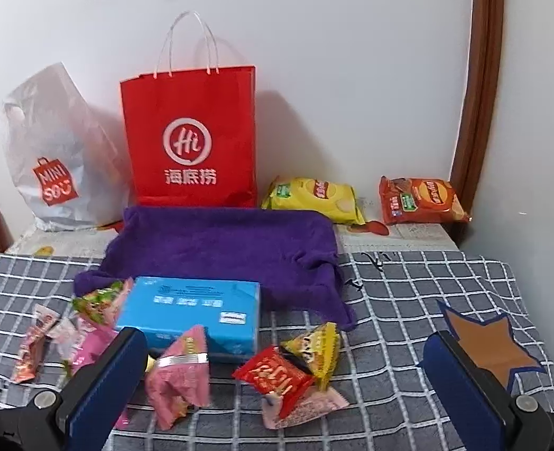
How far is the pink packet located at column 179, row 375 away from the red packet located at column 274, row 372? 9.1 centimeters
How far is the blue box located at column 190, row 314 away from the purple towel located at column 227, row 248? 20.8 centimeters
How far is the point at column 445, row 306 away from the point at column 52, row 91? 70.8 centimeters
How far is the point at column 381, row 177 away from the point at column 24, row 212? 94.9 centimeters
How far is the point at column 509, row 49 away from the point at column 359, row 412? 70.0 centimeters
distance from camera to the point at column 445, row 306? 41.4 centimeters
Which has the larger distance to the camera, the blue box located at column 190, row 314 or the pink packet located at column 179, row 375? The blue box
